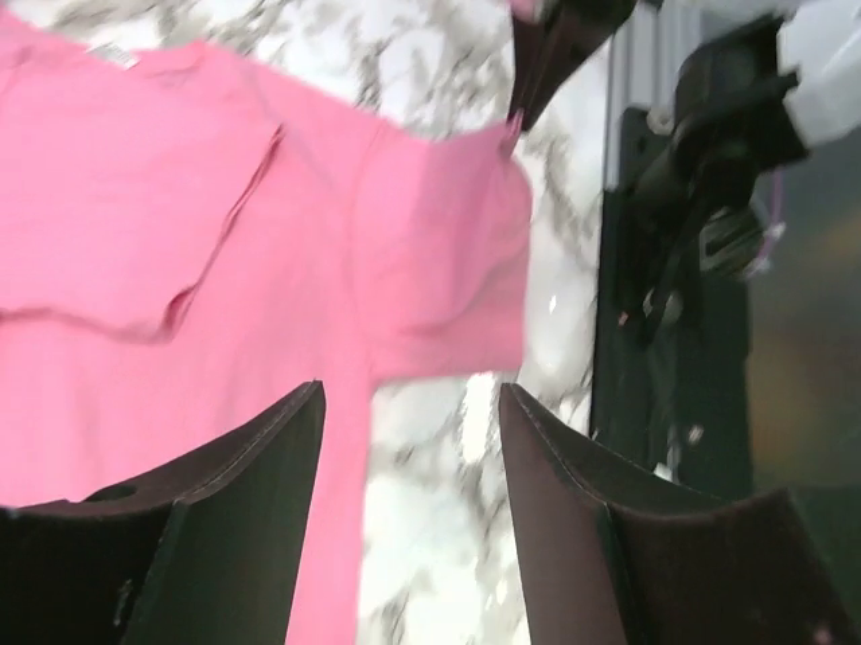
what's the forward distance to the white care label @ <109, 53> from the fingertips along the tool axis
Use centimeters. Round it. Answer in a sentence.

The approach-axis offset between the TCP and the white care label @ <109, 53> is 31 cm.

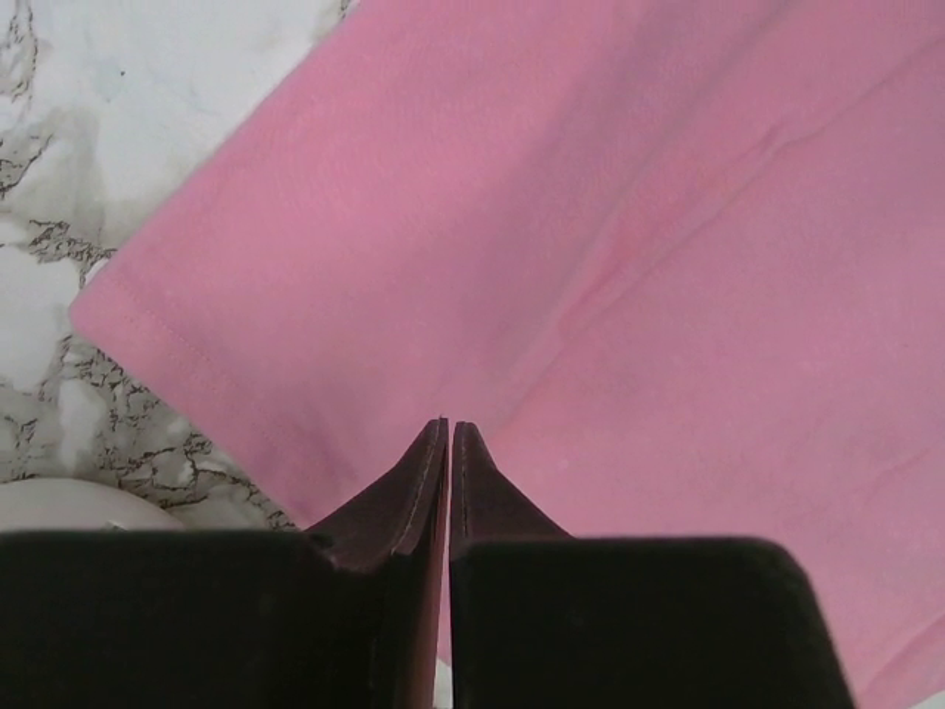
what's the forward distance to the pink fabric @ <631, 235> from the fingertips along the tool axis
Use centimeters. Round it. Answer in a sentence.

The approach-axis offset between the TCP and the pink fabric @ <631, 235> is 7 cm.

